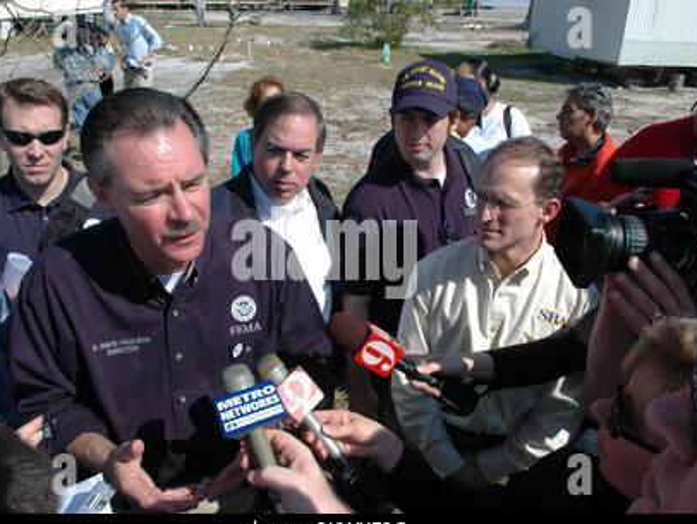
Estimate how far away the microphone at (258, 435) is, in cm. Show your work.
Opposite edges: (234, 364), (262, 467)
Real size across the line of sight ≈ 23.6 cm
Size in pixels = sqrt((262 - 234)^2 + (467 - 364)^2) = 107 px
Focal length ≈ 640 px
Distance = focal length * real size / size in pixels = 640 * 23.6 / 107 = 141.2 cm
